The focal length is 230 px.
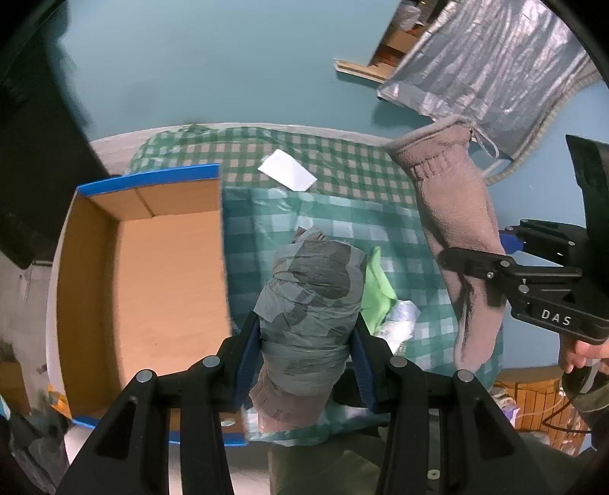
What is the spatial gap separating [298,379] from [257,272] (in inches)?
9.69

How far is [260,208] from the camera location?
36.2 cm

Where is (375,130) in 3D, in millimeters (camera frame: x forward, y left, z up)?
(851, -303, 528)

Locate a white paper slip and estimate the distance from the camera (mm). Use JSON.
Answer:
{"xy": [287, 175], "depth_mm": 774}

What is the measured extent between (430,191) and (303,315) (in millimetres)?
106

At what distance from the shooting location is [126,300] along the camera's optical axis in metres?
0.268

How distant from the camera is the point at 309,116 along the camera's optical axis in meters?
0.773

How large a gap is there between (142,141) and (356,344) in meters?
1.072

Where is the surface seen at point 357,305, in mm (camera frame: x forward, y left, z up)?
(98, -23, -21)

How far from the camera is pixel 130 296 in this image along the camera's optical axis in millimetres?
271

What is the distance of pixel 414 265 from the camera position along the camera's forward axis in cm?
39.5

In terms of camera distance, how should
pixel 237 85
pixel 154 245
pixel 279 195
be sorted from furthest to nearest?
pixel 237 85, pixel 279 195, pixel 154 245

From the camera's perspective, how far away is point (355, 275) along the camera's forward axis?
3.89 inches

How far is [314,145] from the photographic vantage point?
831 mm

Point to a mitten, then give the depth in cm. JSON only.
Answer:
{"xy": [453, 213], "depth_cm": 12.1}

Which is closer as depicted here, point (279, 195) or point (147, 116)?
point (279, 195)

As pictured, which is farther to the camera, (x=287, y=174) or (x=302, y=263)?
(x=287, y=174)

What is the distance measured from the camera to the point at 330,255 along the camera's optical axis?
3.89 inches

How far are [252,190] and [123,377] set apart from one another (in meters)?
0.364
